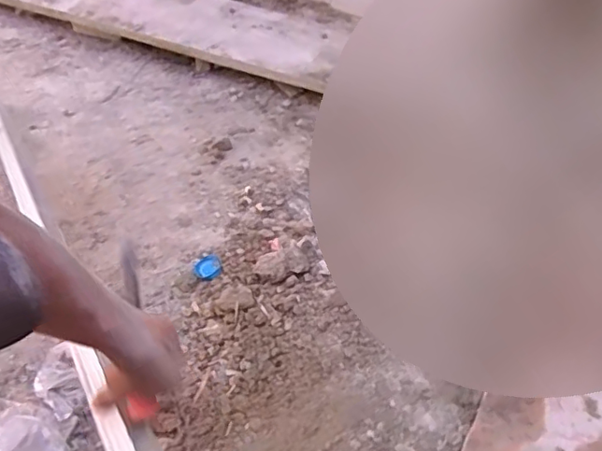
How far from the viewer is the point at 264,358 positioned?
1026 mm

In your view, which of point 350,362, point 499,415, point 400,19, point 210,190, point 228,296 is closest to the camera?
point 499,415

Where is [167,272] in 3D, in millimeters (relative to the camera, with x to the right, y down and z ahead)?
(-287, 102, 1224)

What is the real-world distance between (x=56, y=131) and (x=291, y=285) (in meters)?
0.857

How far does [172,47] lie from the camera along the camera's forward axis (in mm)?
1767

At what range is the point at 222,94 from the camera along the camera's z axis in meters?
1.705

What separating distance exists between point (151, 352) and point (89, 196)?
0.947 m

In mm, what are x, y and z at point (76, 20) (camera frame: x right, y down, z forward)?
(-747, -683, 1941)

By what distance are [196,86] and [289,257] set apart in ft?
2.619

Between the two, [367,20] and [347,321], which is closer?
[347,321]

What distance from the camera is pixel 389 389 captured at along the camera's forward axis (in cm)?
95.0

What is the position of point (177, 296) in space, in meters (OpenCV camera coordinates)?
(-0.257, 0.149, 1.176)

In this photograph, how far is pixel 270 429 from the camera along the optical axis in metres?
0.937

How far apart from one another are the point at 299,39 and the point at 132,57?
550 mm

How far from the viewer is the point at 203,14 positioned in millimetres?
1793

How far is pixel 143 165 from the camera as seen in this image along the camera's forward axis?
147.7 centimetres

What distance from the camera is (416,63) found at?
5.227 feet

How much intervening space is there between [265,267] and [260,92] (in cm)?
70.8

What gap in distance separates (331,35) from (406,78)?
27.4cm

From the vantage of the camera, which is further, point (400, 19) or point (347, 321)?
point (400, 19)

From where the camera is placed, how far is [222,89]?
1721 millimetres

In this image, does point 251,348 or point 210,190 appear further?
point 210,190

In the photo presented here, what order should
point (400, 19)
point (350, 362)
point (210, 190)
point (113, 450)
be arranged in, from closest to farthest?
point (113, 450) < point (350, 362) < point (210, 190) < point (400, 19)
